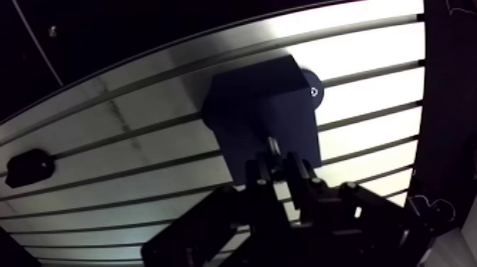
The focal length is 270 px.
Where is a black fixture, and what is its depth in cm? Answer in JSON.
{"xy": [28, 169], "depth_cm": 30.1}
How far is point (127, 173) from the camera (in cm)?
32.3
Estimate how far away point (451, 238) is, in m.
2.044
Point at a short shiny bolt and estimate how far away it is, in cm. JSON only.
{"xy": [271, 147], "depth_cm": 18.8}
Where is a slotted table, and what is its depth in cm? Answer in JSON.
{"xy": [142, 113], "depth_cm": 26.9}
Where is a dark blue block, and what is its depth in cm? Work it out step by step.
Position in the image: (259, 106)
Opposite edges: (212, 131), (316, 107)
Apparent size = √((316 - 212)² + (131 - 107)²) = 107 px
Physical size ≈ 7.6 cm
Depth = focal length × physical size / apparent size = 270 × 7.6 / 107 = 19.2 cm
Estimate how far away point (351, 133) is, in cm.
28.0
